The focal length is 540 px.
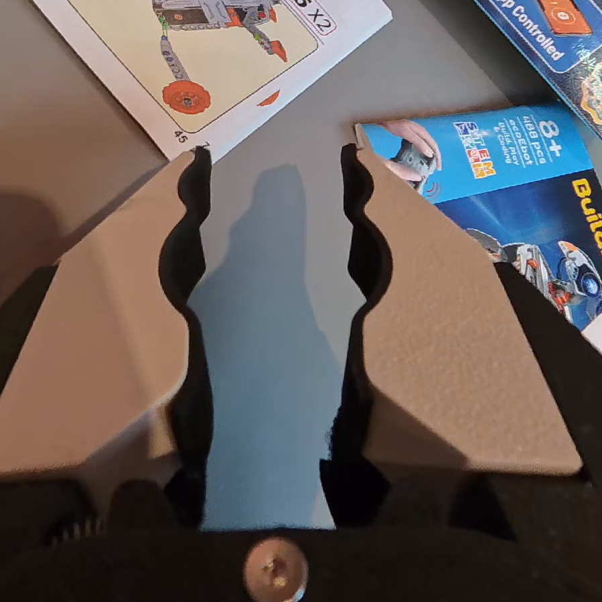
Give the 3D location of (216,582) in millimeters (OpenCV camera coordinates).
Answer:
(-8, 25, 55)

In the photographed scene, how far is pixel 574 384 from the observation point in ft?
0.253

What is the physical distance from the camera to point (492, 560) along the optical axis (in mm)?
57

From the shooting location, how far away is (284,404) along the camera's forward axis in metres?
0.165

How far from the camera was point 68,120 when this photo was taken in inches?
5.84

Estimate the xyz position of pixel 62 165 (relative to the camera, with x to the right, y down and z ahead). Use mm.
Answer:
(-67, -39, 146)

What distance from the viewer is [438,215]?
0.346 ft

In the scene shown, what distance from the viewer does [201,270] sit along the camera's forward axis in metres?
0.112

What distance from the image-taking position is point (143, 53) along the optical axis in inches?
6.34

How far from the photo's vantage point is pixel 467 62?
235 millimetres

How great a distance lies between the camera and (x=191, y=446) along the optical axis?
0.080m
